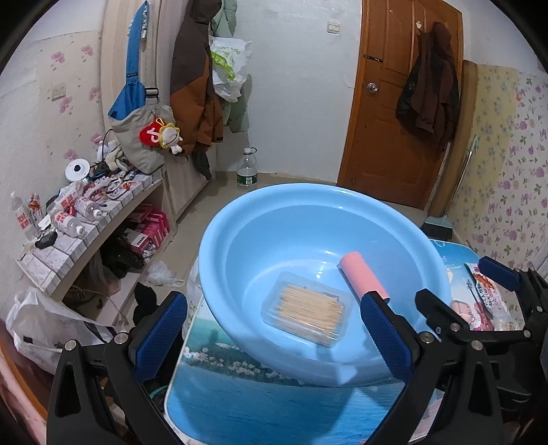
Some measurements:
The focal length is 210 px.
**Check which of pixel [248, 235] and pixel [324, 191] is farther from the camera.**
pixel [324, 191]

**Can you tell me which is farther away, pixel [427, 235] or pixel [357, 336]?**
pixel [427, 235]

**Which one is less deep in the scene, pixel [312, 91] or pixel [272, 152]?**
pixel [312, 91]

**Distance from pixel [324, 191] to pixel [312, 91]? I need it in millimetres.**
1295 mm

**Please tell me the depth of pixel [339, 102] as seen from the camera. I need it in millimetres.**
1213 mm

